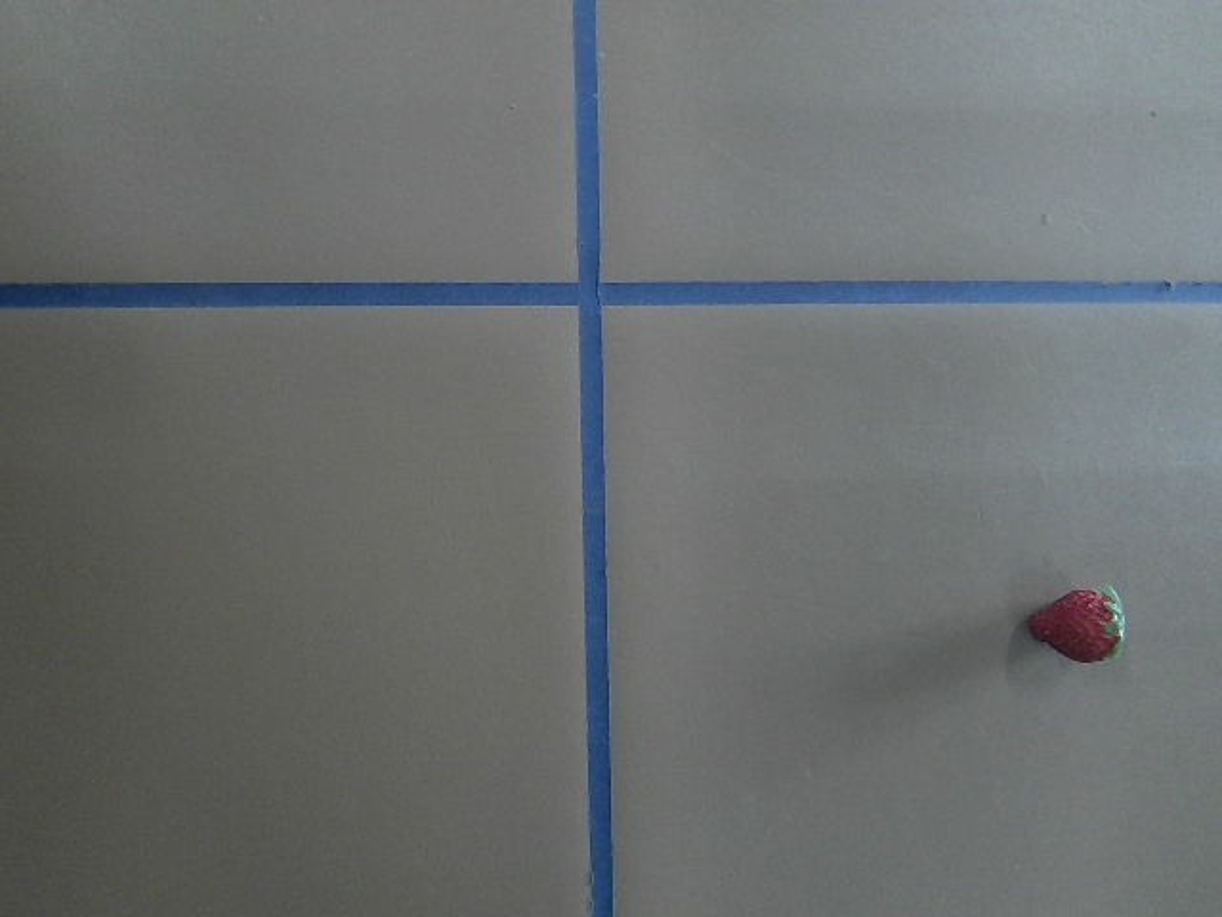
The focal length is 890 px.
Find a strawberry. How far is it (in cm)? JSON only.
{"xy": [1079, 625], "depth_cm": 37.7}
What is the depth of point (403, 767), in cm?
37.8
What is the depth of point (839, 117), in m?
0.391
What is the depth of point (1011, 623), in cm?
40.1
